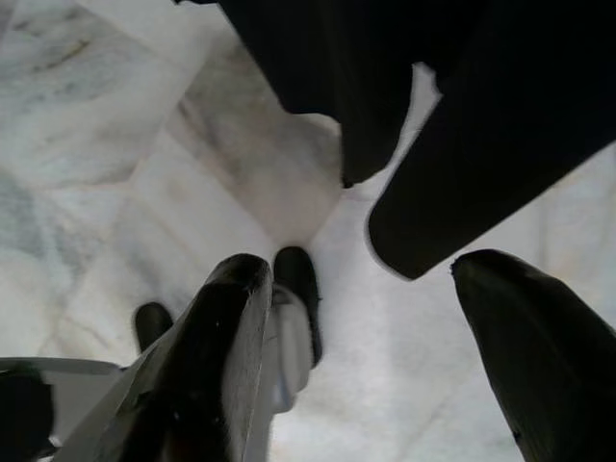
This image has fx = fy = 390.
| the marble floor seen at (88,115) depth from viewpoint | 66.9 cm |
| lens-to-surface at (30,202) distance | 68.0 cm |
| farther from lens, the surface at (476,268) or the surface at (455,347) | the surface at (455,347) |
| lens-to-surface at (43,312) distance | 68.3 cm |
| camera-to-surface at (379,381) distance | 62.6 cm |
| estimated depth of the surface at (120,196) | 66.2 cm |
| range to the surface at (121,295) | 66.5 cm |
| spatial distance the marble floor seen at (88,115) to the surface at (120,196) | 15.2 cm |
